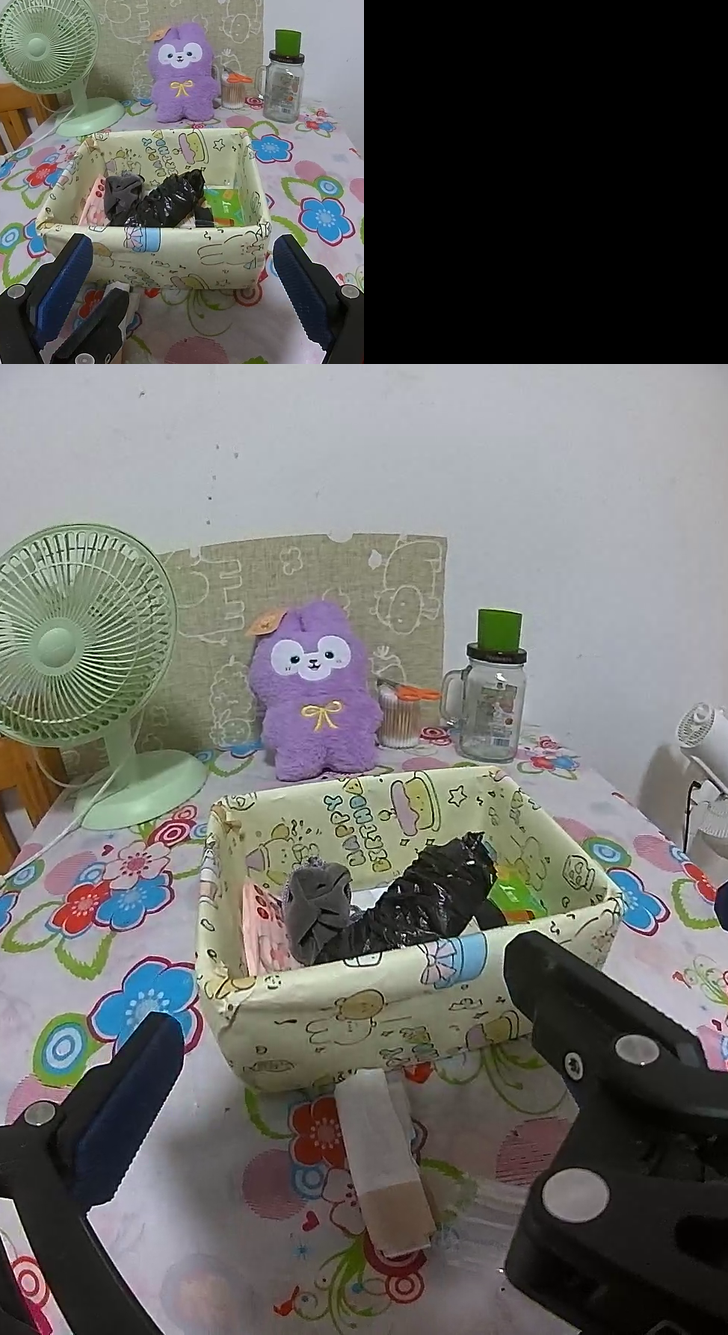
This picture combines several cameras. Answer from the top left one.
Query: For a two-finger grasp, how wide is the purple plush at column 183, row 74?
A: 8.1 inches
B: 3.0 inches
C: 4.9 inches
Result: C
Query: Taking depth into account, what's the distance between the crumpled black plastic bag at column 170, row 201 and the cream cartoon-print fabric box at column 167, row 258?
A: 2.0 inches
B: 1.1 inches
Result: A
